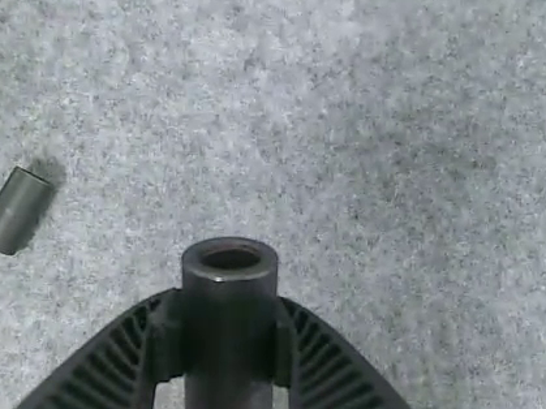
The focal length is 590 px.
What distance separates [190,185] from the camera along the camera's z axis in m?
0.257

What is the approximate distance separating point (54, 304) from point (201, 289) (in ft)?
0.526

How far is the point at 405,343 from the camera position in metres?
0.251

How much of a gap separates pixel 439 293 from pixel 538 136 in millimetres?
83

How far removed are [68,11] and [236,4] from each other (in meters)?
0.075

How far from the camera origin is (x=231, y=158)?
25.9 centimetres

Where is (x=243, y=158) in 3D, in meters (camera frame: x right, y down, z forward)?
(-0.013, -0.020, 0.259)

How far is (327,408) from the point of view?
9.5 cm

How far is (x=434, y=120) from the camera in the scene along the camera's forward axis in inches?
10.35

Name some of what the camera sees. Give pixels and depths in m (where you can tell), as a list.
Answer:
- upright black sleeve (228,338)
- loose sleeve (13,210): 0.239 m

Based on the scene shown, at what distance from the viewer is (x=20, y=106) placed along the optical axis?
259 mm

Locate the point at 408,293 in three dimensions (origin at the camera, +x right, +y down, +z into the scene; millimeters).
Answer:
(58, 39, 254)

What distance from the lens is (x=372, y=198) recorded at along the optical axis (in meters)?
0.258

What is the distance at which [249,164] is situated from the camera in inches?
10.19
